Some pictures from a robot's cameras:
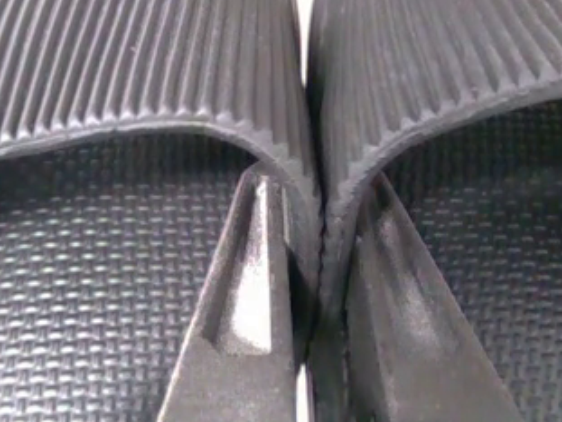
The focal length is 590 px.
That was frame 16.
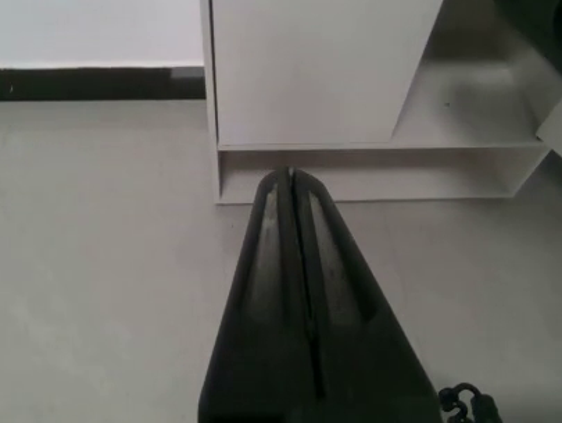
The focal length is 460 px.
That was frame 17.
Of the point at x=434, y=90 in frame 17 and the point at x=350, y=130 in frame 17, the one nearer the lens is the point at x=350, y=130 in frame 17.
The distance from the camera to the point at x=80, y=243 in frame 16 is 128 mm.
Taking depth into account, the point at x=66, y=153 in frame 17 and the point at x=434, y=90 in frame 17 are 534 mm apart.
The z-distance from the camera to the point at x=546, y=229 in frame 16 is 135 mm.
